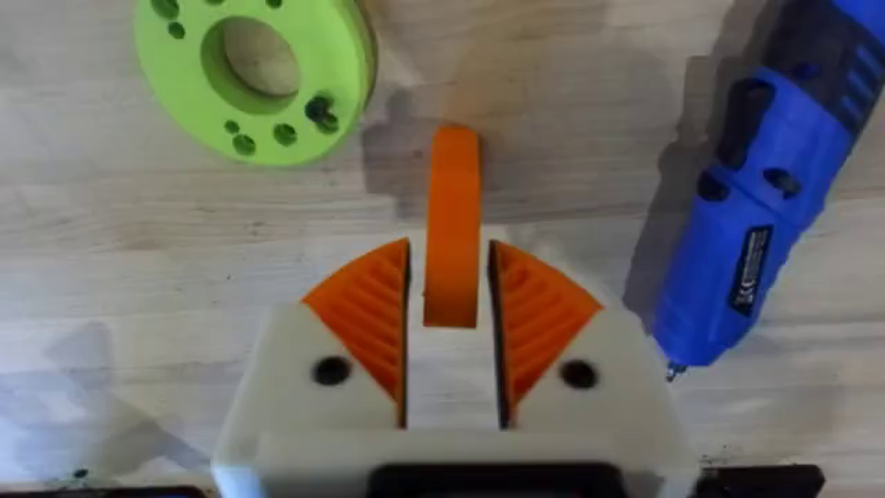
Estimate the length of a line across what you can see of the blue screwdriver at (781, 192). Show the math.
Actual size: about 4.9 cm
Edges: (714, 158), (820, 212)
Apparent size = sqrt((820 - 714)^2 + (212 - 158)^2) = 119 px
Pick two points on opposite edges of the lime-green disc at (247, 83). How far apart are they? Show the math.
Actual size: about 8.7 cm
Edges: (151, 83), (372, 83)
Apparent size = 372 - 151 = 221 px
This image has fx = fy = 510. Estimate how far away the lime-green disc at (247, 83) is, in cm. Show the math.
Depth = focal length * actual size / apparent size = 510 * 8.7 / 221 = 20.1 cm
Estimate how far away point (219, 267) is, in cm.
28.0
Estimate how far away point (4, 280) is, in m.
0.288
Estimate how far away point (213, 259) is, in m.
0.277
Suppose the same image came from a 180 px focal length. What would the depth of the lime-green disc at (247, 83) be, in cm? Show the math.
Depth = focal length * actual size / apparent size = 180 * 8.7 / 221 = 7.1 cm
